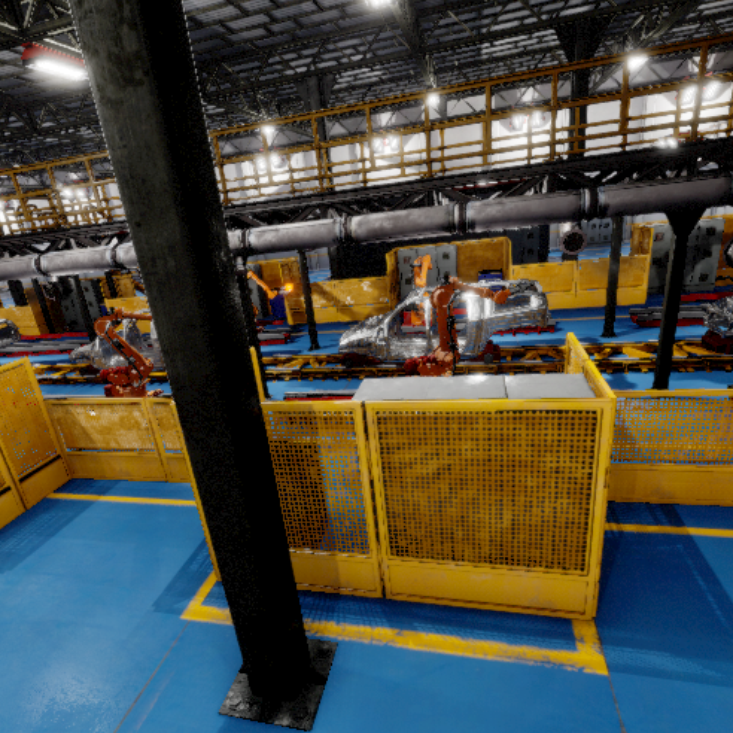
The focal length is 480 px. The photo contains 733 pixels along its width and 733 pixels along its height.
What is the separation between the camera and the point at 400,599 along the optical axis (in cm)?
488

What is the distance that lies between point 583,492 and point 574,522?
44 cm

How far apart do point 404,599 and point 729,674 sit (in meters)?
2.73

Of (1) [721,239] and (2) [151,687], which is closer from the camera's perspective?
(2) [151,687]

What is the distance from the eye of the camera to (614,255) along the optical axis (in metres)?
12.0

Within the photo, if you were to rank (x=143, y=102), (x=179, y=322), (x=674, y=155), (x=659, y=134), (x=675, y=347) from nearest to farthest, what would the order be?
(x=143, y=102) < (x=179, y=322) < (x=674, y=155) < (x=675, y=347) < (x=659, y=134)

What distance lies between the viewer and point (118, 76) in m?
2.49

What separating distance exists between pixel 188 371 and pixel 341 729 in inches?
122

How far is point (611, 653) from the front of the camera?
4.13 meters

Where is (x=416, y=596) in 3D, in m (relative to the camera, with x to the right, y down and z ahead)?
(0.51, 2.40, 4.83)

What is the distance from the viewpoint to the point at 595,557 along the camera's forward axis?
425cm

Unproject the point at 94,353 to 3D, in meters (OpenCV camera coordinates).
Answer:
(-7.55, -0.31, 12.86)

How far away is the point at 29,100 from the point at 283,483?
2177 cm

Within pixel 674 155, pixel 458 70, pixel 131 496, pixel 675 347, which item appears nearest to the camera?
pixel 131 496

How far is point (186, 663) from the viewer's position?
4.32 m

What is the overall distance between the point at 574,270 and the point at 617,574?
12.5 meters

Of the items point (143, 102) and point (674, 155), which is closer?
point (143, 102)

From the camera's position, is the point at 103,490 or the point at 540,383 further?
the point at 103,490

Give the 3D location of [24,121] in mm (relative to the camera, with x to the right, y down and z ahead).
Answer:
(-13399, -9509, 18586)

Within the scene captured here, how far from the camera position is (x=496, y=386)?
4415 millimetres

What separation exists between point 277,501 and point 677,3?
1778 cm

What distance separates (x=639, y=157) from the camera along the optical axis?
315 inches

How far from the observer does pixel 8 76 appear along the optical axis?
15601mm
